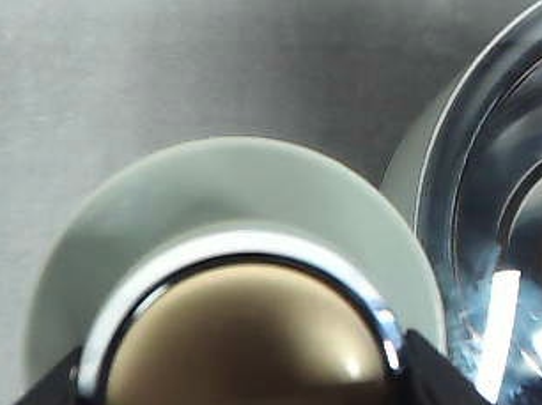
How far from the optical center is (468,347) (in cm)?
31.8

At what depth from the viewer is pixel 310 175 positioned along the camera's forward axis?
0.424ft

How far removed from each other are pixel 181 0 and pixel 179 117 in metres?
0.072

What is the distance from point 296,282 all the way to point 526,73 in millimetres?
252

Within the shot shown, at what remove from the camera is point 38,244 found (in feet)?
1.479

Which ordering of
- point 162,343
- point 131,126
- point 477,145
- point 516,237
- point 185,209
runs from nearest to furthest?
point 162,343 < point 185,209 < point 477,145 < point 516,237 < point 131,126

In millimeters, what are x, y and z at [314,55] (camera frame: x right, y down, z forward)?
(25, -85, 463)

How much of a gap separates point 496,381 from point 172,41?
0.258 meters

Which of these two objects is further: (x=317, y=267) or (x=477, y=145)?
(x=477, y=145)

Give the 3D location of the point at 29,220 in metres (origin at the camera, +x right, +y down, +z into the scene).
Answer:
(-0.136, 0.010, 0.453)

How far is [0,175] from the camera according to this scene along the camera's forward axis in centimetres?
45.8

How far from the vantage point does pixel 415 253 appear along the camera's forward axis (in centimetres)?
13.7

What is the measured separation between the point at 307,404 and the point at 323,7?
389 millimetres

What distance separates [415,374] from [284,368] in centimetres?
1.9

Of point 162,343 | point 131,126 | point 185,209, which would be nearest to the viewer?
point 162,343

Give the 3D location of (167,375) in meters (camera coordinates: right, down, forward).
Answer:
(-0.013, 0.022, 0.104)

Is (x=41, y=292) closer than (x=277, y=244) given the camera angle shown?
No

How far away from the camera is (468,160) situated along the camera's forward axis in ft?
1.047

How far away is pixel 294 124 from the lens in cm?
45.6

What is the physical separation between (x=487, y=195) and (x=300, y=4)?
0.184 meters

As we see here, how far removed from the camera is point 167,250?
0.347 feet

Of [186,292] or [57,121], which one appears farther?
[57,121]

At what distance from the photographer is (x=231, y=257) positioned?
4.16 inches
